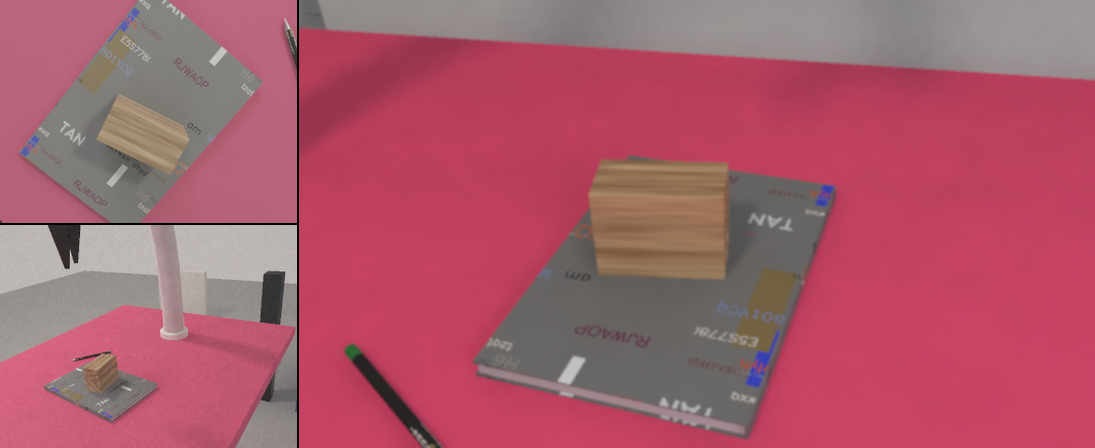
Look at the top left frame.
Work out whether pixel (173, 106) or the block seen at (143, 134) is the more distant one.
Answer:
pixel (173, 106)
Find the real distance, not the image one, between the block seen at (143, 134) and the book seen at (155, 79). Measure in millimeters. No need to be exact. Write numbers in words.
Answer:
seventy-five millimetres
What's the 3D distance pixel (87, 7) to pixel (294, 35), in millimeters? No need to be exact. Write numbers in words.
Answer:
two hundred twenty-one millimetres
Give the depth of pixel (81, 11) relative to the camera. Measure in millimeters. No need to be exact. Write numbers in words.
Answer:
three hundred ninety-six millimetres
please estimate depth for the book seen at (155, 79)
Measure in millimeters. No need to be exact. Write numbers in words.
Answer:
three hundred ninety-nine millimetres
